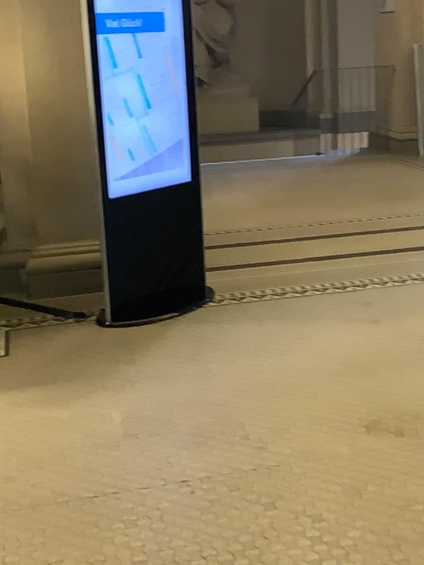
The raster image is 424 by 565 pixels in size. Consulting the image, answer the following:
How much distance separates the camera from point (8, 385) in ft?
13.6

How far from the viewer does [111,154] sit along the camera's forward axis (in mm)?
4756

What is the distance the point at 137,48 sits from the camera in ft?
15.9

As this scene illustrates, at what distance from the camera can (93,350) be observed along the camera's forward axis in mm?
4536

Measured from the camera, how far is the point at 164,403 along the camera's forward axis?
389 cm

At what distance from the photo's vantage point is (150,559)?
2787 millimetres

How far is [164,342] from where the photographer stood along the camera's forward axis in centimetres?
461

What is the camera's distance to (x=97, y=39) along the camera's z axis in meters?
4.55

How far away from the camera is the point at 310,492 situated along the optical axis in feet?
10.2
